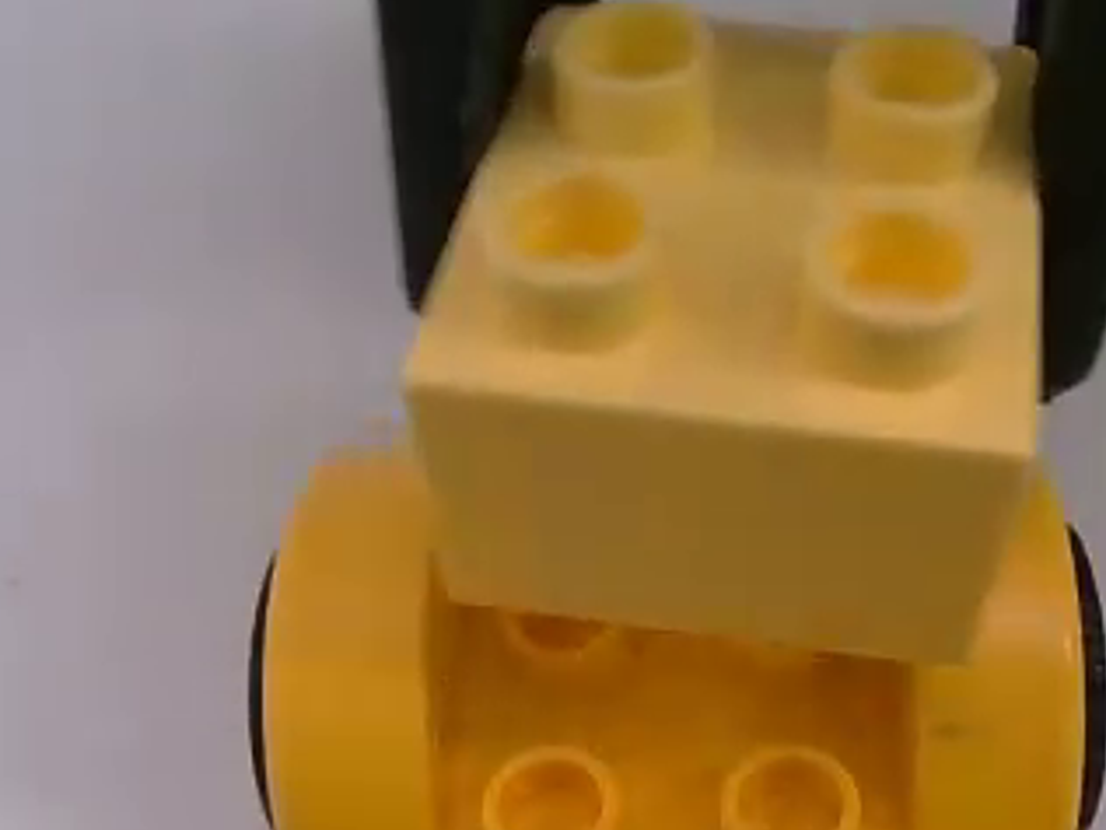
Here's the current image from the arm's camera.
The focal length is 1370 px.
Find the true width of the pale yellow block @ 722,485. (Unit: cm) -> 3.2 centimetres
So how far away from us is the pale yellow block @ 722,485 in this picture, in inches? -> 2.9 inches
